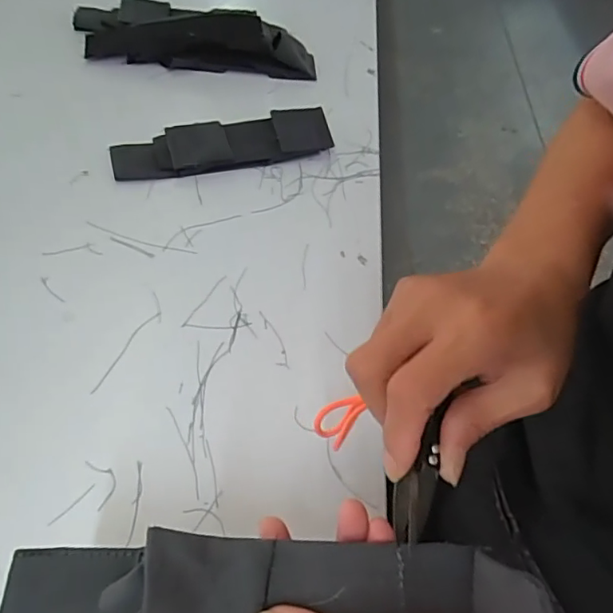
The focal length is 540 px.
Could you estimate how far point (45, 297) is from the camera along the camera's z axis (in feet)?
1.242

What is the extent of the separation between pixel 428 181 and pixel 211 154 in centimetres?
132.3

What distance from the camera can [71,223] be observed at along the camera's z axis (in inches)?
16.45

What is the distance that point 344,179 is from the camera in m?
0.493

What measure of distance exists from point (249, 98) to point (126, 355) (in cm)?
33.8

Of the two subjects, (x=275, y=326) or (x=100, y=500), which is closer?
(x=100, y=500)

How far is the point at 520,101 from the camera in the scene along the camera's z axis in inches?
72.81

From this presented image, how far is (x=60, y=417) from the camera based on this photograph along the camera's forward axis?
0.332 metres

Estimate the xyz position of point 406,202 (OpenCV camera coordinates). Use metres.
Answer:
(0.285, -0.303, 1.580)

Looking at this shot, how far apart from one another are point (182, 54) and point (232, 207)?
20.7cm

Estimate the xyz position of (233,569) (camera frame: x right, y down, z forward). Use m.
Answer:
(-0.030, 0.105, 0.221)

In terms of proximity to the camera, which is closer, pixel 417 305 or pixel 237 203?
pixel 417 305

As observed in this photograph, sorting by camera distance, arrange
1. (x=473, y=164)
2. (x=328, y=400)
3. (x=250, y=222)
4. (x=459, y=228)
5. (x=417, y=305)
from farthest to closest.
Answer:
(x=473, y=164)
(x=459, y=228)
(x=250, y=222)
(x=328, y=400)
(x=417, y=305)

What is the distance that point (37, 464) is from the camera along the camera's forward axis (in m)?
0.314

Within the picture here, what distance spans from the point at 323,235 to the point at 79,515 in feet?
0.899

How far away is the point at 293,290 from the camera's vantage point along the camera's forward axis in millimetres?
415

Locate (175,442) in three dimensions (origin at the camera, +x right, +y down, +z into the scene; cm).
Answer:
(-8.3, 8.5, 33.5)

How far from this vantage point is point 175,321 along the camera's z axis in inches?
15.08

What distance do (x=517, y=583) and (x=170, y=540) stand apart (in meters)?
0.129

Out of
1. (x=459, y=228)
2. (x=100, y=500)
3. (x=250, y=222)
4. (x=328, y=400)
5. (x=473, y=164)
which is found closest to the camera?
(x=100, y=500)

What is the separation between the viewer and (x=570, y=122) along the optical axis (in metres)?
0.356

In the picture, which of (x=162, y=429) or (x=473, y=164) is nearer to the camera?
(x=162, y=429)
